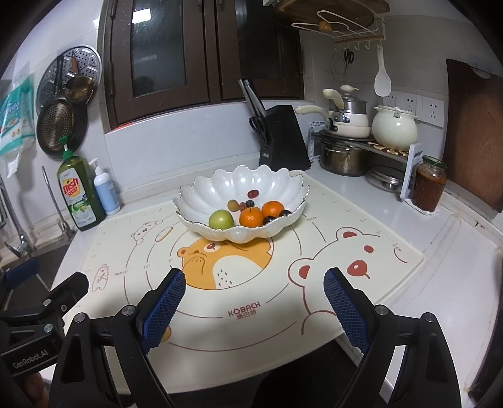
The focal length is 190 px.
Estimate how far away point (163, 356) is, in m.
0.177
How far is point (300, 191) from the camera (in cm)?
40.9
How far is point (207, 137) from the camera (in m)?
0.591
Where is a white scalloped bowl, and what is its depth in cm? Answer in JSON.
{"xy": [207, 196], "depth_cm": 48.0}
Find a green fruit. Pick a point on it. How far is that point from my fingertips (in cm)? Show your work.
Where the fingertips would meet: pixel (255, 269), depth ~ 12.9 cm
Green fruit: pixel (220, 220), depth ~ 34.6 cm
Ahead = object depth - fingertip depth = 34.6 - 12.9 = 21.7 cm
Right of the fingertips ~ -6.1 cm
Down from the fingertips ~ -2.9 cm
Total distance = sqrt(ahead**2 + right**2 + down**2) = sqrt(21.7**2 + (-6.1)**2 + (-2.9)**2) = 22.7 cm
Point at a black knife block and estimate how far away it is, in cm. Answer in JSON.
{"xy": [285, 150], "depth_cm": 58.9}
